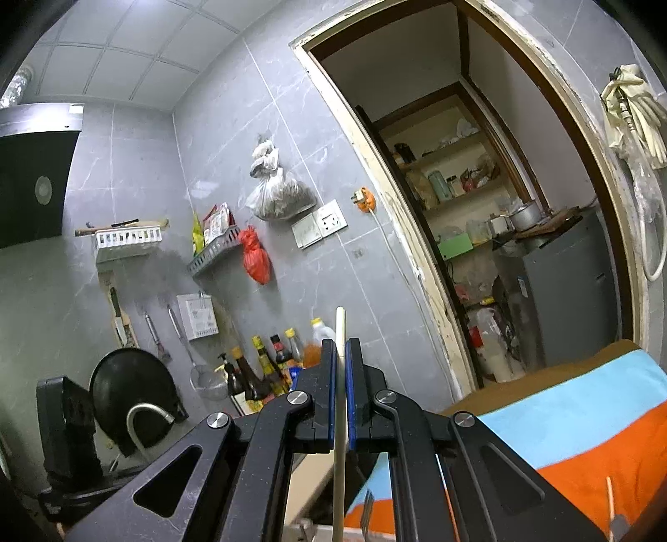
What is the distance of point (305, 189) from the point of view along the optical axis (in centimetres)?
71.4

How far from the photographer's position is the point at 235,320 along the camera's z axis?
98.9 centimetres

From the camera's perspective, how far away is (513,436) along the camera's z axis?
0.26 metres

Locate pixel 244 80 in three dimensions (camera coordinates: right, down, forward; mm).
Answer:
(-380, -841, 780)

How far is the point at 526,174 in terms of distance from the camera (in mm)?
1303

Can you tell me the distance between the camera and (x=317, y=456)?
1.528 feet

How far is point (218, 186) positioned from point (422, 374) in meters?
1.01

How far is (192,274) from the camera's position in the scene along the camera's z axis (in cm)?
90.7

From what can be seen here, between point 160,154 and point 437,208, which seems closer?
point 160,154

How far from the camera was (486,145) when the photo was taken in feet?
5.06

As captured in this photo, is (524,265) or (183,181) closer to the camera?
(524,265)

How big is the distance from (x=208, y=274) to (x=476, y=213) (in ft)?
6.06

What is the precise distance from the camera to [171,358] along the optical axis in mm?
716

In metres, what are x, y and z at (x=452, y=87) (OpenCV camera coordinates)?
(0.922, -1.515, 1.426)

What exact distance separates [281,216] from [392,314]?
42.9 centimetres

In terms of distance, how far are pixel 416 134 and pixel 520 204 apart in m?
0.99

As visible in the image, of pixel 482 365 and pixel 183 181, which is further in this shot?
pixel 482 365
